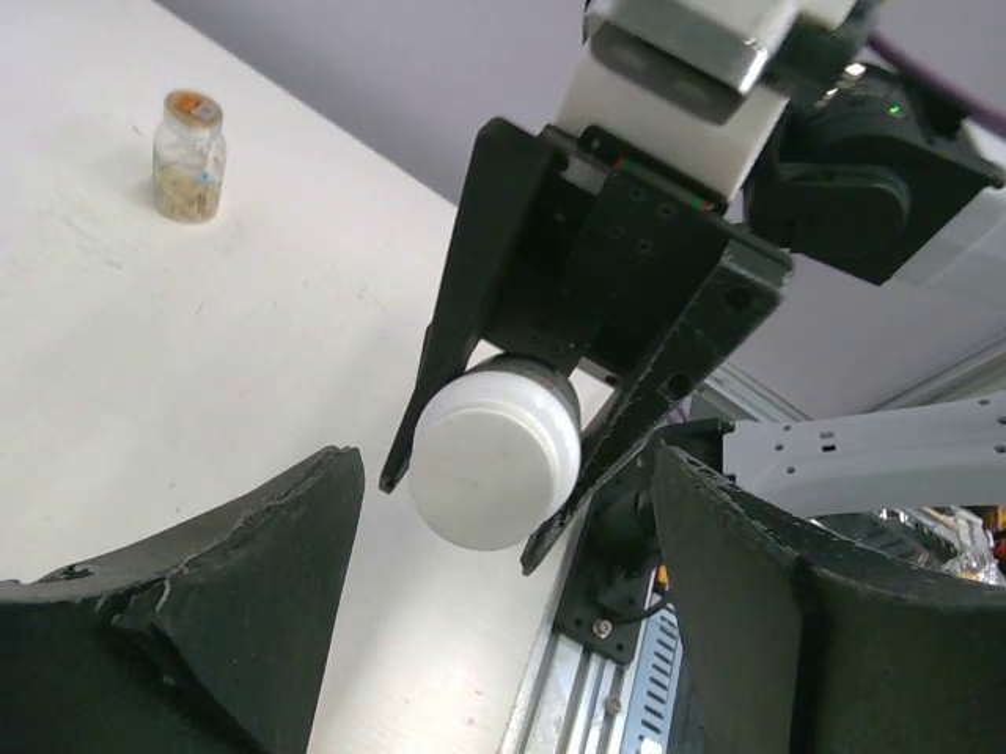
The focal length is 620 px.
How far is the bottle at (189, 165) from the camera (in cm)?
47.8
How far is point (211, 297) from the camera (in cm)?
47.9
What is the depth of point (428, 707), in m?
0.398
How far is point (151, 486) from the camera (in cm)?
39.1
